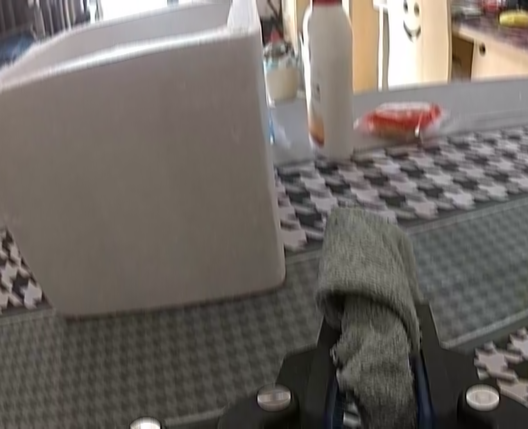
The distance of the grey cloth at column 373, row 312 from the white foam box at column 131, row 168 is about 6.3 inches.
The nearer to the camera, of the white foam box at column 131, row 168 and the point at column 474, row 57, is the white foam box at column 131, row 168.
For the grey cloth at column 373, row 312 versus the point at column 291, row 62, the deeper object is the point at column 291, row 62.
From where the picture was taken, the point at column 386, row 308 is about 3.6 inches away.
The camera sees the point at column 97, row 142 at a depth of 8.0 inches.
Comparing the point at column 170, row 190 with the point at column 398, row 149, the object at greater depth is the point at column 398, row 149.
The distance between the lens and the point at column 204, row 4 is 12.3 inches.
